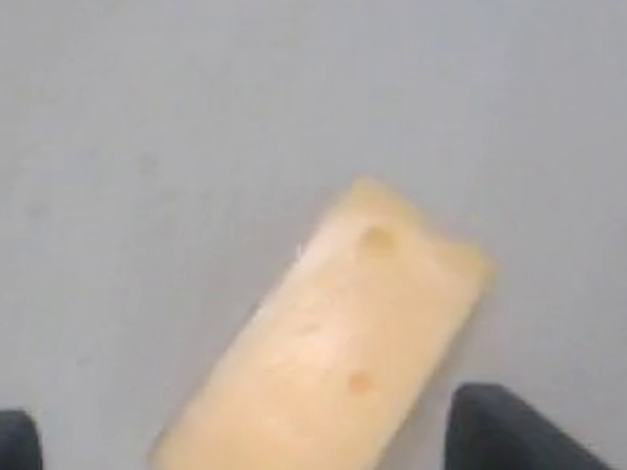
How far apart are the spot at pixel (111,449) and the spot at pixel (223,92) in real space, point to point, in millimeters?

~74 millimeters

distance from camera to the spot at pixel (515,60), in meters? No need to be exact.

It's about 0.20 meters away.

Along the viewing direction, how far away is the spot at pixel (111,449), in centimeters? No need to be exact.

About 20 centimeters.

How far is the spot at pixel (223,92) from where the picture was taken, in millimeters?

206 millimeters from the camera.

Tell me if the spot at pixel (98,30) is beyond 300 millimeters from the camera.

Nope

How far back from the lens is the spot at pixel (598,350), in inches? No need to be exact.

Roughly 8 inches from the viewpoint.

